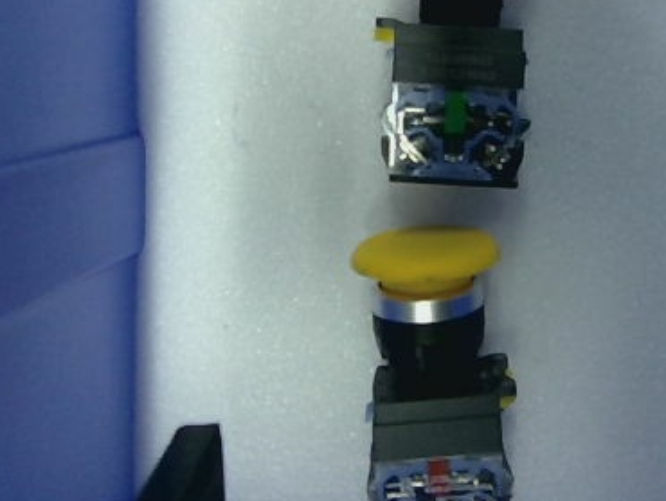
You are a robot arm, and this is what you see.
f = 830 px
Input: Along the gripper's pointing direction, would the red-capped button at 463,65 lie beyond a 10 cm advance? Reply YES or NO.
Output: NO
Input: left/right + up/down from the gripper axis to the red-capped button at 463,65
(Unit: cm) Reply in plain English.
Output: The alignment correction needed for the red-capped button at 463,65 in the gripper's own frame is 0.2 cm to the left and 7.0 cm up.
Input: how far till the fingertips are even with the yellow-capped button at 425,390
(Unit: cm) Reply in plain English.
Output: Along the tool axis, the yellow-capped button at 425,390 sits beyond the tool tip by 5.2 cm.
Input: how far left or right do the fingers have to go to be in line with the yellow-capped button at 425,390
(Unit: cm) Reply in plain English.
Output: The lateral move that lines the hand up with the yellow-capped button at 425,390 is 1.2 cm to the left.
